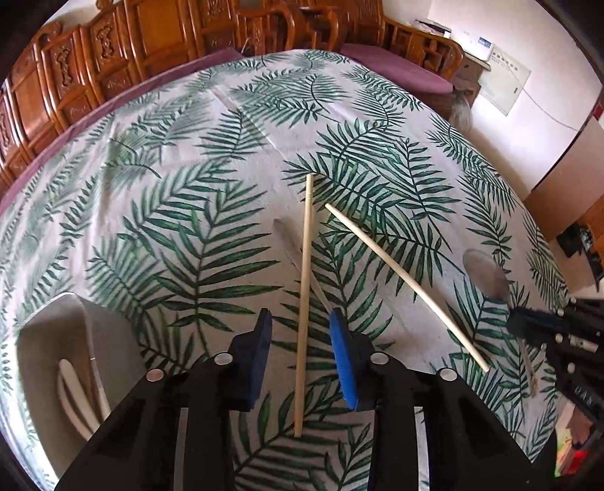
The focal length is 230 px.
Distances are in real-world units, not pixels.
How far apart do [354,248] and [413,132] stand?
20.5 centimetres

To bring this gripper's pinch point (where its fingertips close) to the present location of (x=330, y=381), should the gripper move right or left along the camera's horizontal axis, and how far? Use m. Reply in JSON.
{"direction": "right", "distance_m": 0.018}

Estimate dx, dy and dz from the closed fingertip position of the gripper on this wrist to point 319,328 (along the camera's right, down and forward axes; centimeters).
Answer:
(1.1, 1.0, 1.2)

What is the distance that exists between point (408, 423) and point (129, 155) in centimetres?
33.9

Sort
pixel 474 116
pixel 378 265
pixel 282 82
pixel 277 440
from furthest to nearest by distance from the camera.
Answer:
pixel 474 116
pixel 282 82
pixel 378 265
pixel 277 440

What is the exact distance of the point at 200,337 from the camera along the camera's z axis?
135mm

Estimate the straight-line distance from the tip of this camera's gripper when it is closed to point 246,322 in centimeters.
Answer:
3.7

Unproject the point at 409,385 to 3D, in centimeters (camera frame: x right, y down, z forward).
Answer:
(3.6, 4.3, 6.2)

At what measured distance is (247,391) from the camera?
6.6cm

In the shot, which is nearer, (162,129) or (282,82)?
(162,129)

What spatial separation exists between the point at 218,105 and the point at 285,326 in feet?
0.949

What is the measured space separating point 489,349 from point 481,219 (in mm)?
136

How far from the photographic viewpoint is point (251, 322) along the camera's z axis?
0.142 meters

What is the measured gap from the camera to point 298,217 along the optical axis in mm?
177

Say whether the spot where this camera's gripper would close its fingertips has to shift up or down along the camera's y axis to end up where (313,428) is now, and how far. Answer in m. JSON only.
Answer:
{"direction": "down", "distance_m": 0.071}

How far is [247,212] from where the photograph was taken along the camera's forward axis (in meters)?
0.176

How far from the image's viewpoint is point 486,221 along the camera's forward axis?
191mm

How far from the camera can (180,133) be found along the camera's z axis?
22.2 cm

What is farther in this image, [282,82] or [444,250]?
[282,82]

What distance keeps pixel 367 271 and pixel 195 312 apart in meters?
0.122

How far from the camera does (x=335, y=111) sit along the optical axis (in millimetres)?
250

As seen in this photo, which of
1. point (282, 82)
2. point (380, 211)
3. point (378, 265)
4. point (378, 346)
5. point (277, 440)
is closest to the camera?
point (277, 440)

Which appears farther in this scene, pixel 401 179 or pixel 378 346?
pixel 401 179

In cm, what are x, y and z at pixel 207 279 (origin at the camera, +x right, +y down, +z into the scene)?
(-6.6, 1.5, 15.2)

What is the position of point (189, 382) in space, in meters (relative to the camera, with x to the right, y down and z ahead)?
(-0.037, 0.042, 0.063)

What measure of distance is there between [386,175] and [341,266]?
0.110m

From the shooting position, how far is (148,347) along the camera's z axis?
12.8cm
